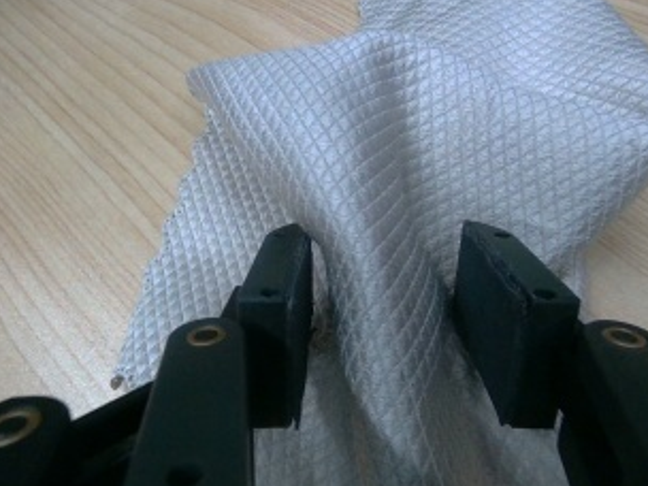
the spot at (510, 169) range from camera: 9.4cm
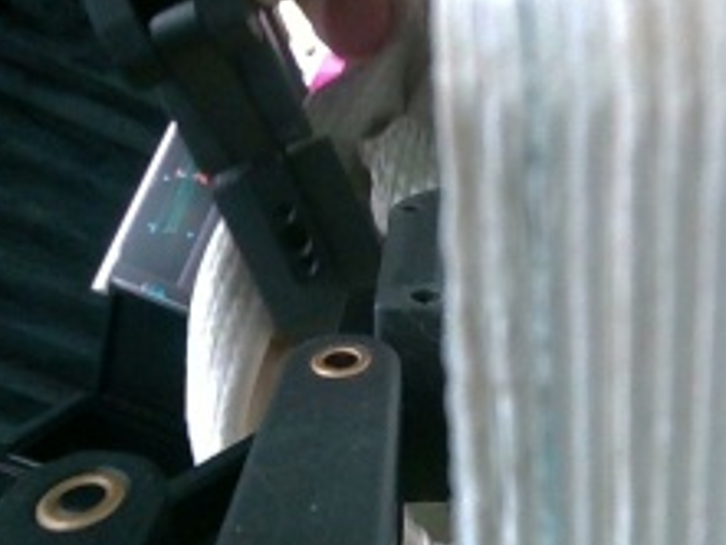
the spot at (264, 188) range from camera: 12.3cm
